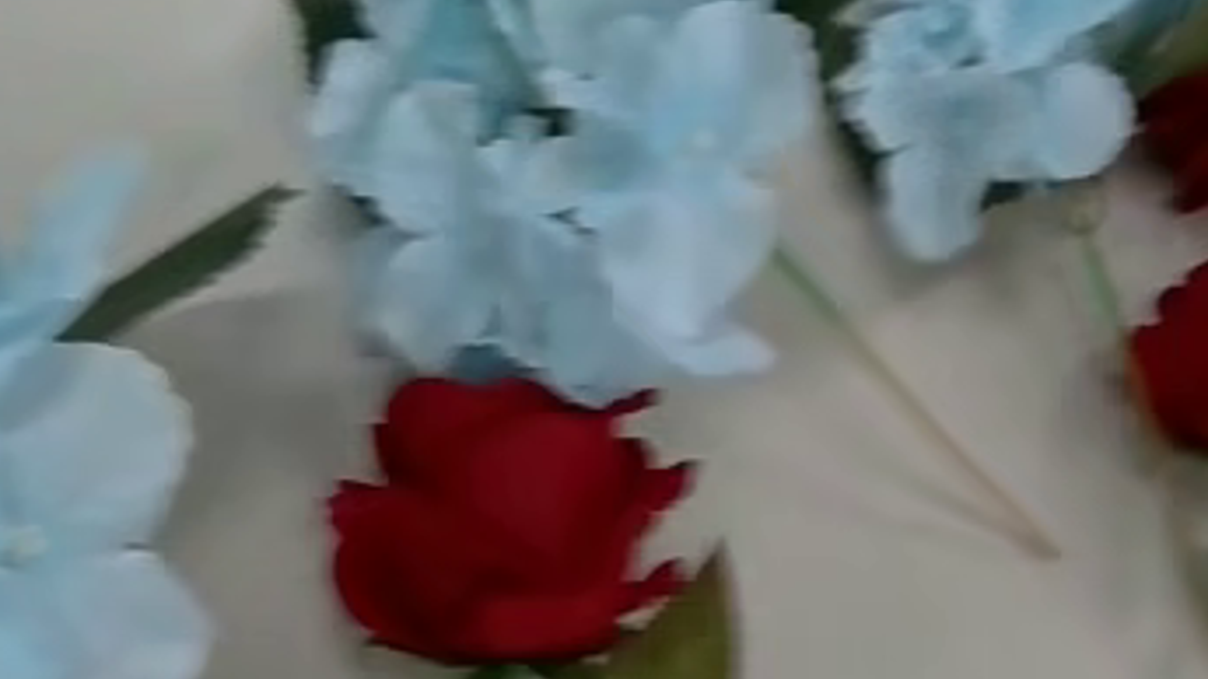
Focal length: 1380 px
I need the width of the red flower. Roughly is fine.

7 cm

